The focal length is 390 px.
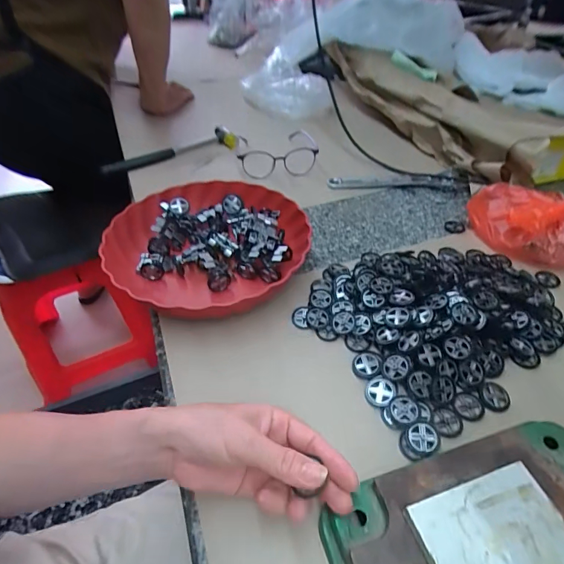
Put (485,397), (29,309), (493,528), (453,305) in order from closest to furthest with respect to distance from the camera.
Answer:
(493,528) < (485,397) < (453,305) < (29,309)

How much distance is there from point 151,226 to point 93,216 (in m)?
0.359

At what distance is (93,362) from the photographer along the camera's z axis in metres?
1.077

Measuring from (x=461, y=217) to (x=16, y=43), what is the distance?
798 mm

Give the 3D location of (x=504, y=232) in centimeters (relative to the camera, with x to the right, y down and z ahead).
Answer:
(29.1, -6.4, 51.2)

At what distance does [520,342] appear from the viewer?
0.401 m

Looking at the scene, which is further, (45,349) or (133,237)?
(45,349)

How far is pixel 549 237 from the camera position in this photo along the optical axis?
48.2 centimetres

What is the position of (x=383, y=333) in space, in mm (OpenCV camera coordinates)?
(104, 53, 403)

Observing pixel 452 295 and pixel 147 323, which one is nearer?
pixel 452 295

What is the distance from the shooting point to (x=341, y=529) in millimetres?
270

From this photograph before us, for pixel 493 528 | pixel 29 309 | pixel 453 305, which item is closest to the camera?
pixel 493 528

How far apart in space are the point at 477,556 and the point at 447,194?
518 mm

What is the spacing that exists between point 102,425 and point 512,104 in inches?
34.96

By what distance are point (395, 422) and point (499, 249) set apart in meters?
0.304

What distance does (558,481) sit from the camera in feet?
0.914

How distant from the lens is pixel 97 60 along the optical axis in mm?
773

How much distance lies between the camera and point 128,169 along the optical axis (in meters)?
0.657

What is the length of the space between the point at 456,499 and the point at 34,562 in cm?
38.6

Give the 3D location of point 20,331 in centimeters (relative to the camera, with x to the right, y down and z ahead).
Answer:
(-65.6, 12.4, 98.4)

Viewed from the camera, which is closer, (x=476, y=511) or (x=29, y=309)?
(x=476, y=511)

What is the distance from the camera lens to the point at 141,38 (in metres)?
0.658

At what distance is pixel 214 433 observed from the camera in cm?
26.3
